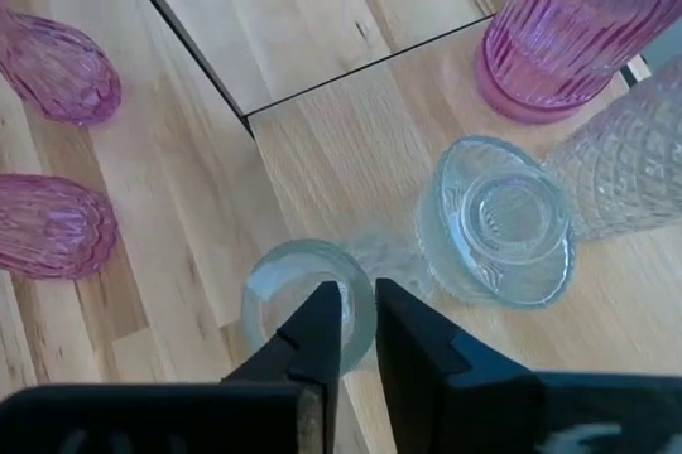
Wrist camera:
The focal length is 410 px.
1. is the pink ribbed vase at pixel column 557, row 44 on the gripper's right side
Yep.
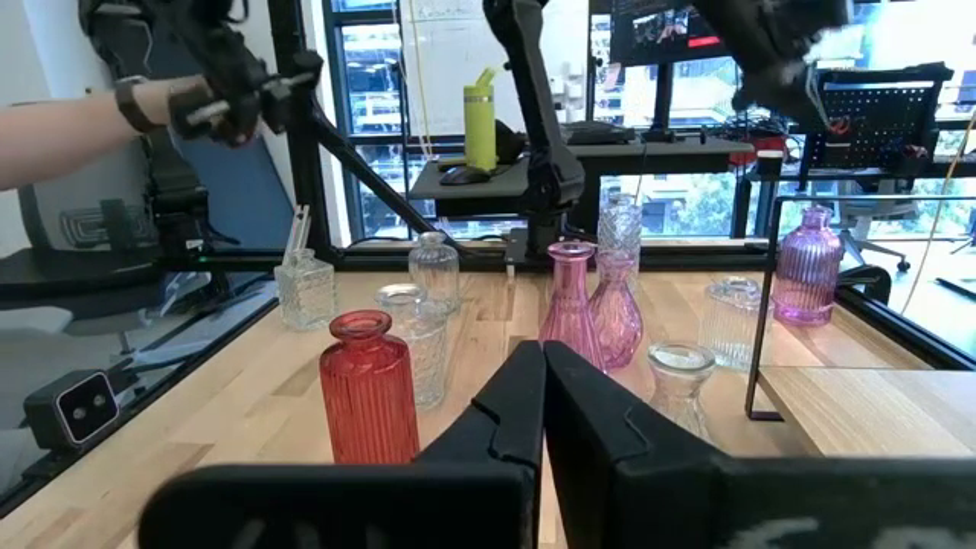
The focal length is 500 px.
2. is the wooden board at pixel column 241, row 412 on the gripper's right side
Nope.
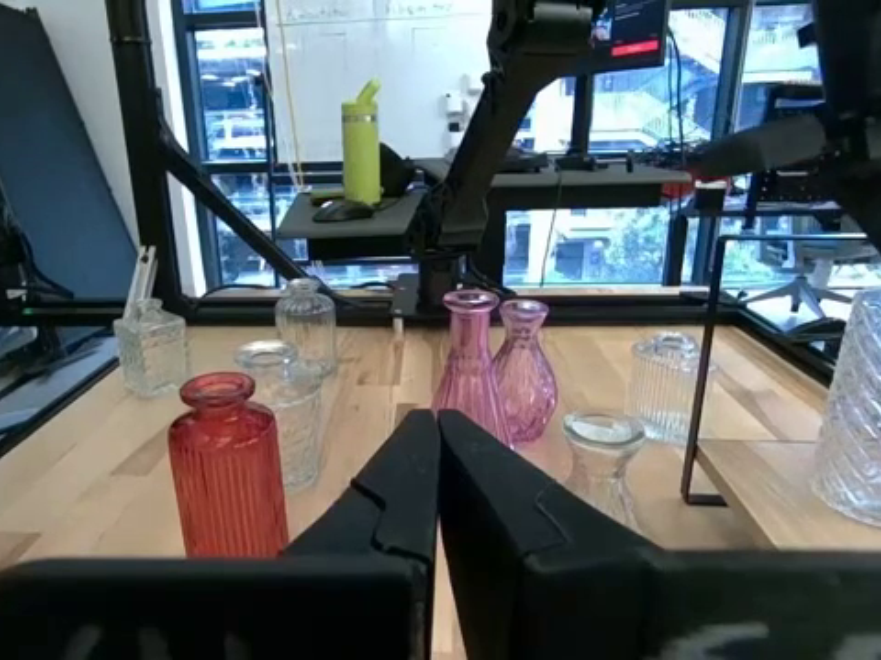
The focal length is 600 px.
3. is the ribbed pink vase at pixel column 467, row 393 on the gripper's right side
Yep.
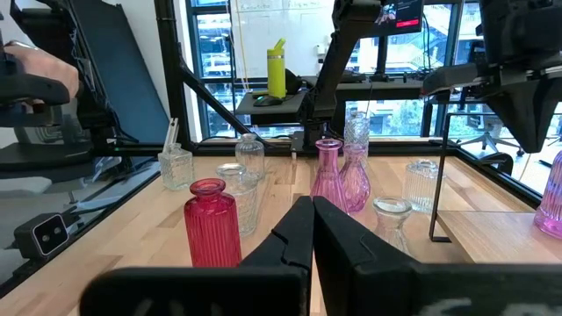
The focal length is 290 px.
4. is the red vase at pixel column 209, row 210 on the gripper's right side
Nope.
